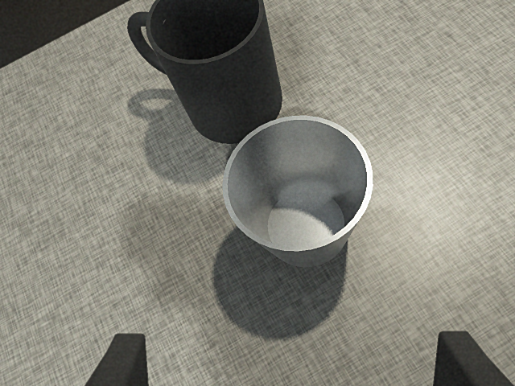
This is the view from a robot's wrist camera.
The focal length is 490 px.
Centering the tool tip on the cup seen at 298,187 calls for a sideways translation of 1 inch to the right.
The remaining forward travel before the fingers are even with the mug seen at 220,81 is 8 inches.
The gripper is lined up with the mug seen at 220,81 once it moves 1 inch to the left and 3 inches up.
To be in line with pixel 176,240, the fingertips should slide 3 inches to the left.
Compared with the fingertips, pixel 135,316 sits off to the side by 4 inches to the left.
